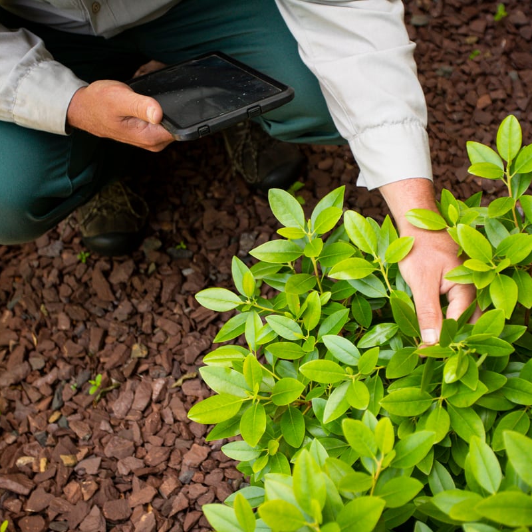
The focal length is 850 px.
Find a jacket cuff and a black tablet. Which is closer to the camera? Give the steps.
Jacket cuff: at (392, 154), depth ~ 94.0 cm
Black tablet: at (209, 93), depth ~ 107.7 cm
Compare the depths: 94.0 < 107.7
Closer to the camera: jacket cuff
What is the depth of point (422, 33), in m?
1.60
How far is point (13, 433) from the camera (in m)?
1.19
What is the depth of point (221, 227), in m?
1.37
